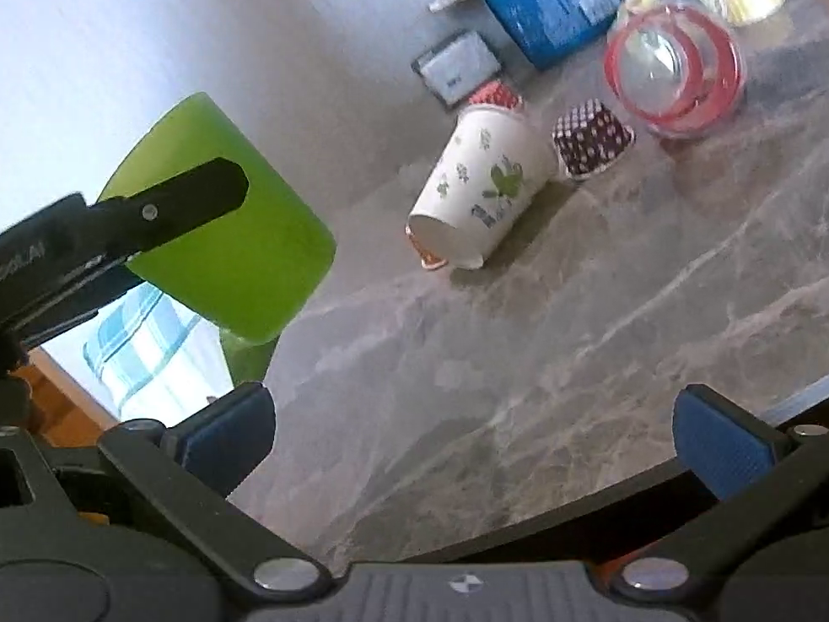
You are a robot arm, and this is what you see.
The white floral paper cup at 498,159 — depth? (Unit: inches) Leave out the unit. 14.4
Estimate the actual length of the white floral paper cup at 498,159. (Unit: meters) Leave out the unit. 0.099
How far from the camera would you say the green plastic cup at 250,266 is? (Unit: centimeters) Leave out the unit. 22.3
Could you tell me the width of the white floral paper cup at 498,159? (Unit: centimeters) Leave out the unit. 5.7
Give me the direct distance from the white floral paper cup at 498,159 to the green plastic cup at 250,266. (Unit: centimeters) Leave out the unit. 18.2
